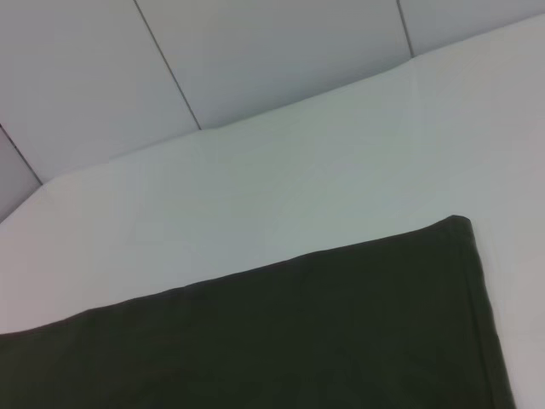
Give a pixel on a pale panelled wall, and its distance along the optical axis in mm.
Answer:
(256,60), 861 mm

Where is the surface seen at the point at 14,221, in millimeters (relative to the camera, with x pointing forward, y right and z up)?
(972, -491, -28)

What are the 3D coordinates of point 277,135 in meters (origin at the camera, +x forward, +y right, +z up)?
(0.780, 0.000, 0.106)

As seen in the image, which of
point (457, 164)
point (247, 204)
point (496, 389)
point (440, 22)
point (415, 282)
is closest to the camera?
point (496, 389)

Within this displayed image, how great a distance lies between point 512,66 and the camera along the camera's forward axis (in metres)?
0.649

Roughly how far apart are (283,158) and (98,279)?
0.916 ft

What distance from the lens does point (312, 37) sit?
821 mm

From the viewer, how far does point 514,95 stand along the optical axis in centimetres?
57.9

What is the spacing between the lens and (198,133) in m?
0.953

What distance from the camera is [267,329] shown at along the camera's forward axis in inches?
16.16

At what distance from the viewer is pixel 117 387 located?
0.429m

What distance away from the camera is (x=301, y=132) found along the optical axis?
2.463ft

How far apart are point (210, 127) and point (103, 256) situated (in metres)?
0.367

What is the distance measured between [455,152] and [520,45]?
0.885ft

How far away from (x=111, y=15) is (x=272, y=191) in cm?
47.4

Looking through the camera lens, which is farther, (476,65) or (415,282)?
(476,65)

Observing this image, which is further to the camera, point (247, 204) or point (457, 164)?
point (247, 204)

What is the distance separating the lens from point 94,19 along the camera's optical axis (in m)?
0.882
